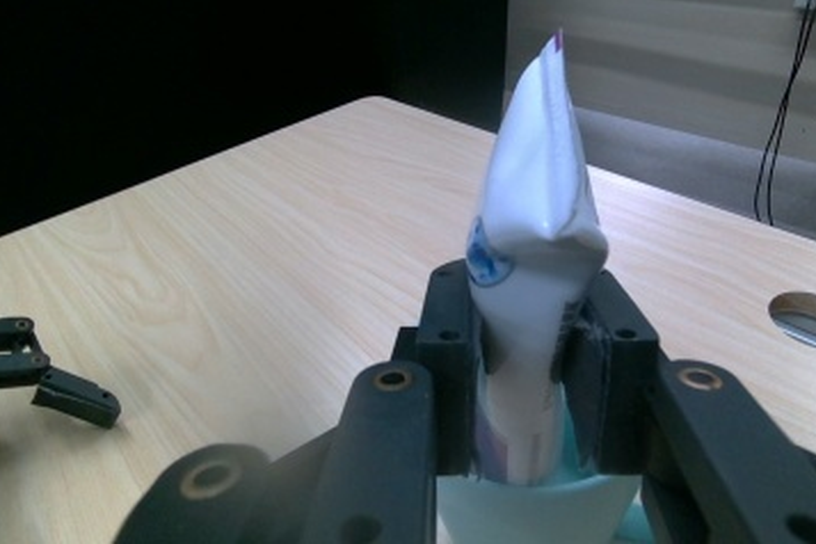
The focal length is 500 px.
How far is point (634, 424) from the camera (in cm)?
7.8
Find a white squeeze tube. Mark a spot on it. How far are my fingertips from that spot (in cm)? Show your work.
Where the fingertips would meet: at (511, 298), depth ≈ 11.2 cm
White squeeze tube: at (536, 241), depth ≈ 7.4 cm
Forward = object depth - fingertip depth = 7.4 - 11.2 = -3.8 cm
Right of the fingertips ≈ 0.1 cm
Down from the fingertips ≈ -1.1 cm
Total distance = √(forward² + right² + down²) = √((-3.8)² + 0.1² + (-1.1)²) = 4.0 cm
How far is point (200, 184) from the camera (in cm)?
50.1
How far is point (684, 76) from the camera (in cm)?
139.0
